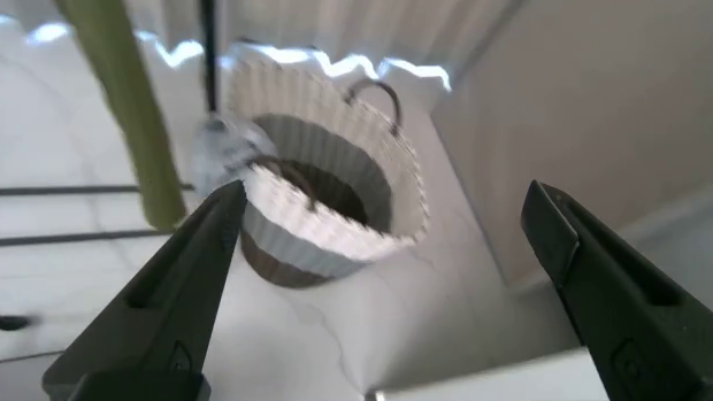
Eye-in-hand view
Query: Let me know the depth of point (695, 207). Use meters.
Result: Maybe 0.814 meters.
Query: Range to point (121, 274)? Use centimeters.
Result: 94.2 centimeters, roughly.
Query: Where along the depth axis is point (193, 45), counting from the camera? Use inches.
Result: It's 53.9 inches away.
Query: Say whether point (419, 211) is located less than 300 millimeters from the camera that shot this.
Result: no
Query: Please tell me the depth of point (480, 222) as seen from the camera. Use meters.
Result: Around 1.345 meters.
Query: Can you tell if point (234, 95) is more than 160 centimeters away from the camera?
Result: no
